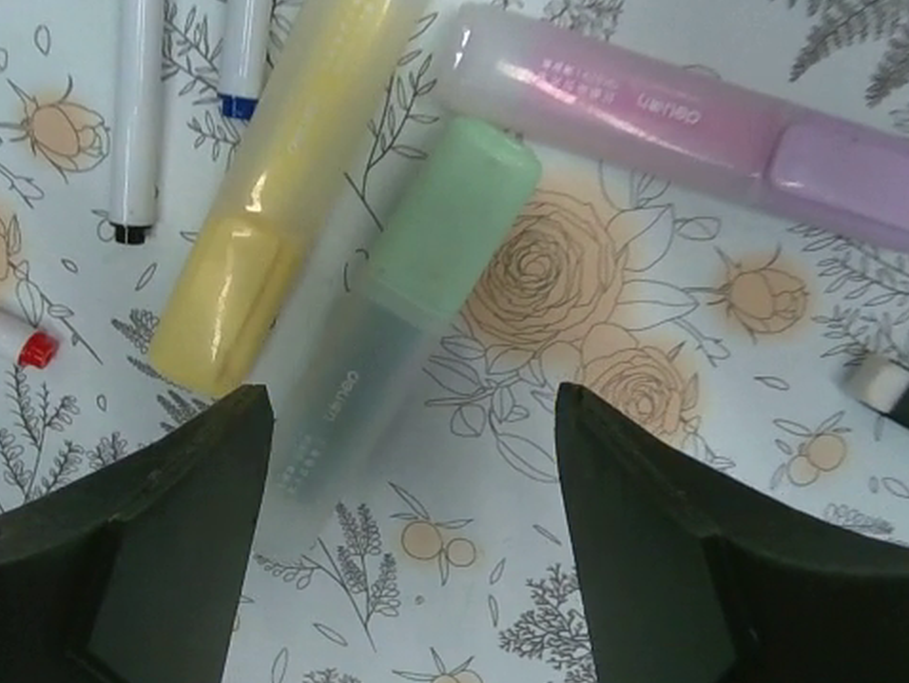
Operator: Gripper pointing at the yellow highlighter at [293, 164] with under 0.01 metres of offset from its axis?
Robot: No
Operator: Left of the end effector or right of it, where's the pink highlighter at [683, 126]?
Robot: I'd say right.
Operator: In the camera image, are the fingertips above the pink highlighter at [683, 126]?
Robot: No.
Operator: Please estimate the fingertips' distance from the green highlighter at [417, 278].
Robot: It measures 0.030 metres.
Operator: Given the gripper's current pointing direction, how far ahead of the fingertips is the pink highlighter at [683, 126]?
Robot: Close to 0.053 metres.
